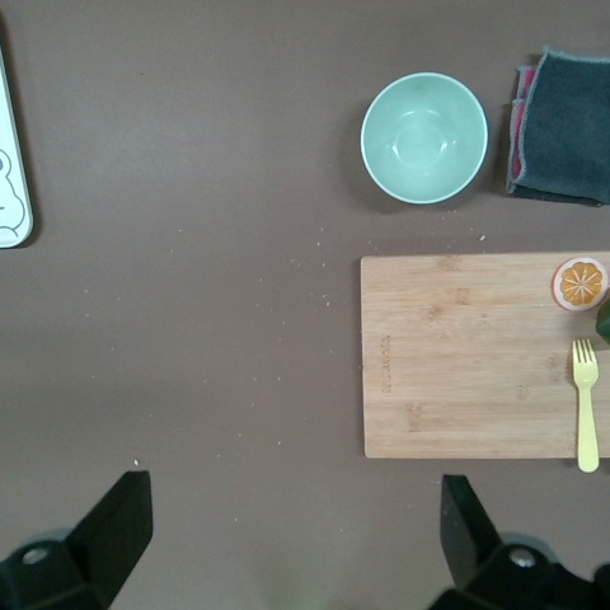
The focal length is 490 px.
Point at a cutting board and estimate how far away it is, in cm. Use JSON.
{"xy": [472, 355], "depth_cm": 54.7}
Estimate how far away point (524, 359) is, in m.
0.544
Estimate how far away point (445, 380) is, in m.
0.556
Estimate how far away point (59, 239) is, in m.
0.572
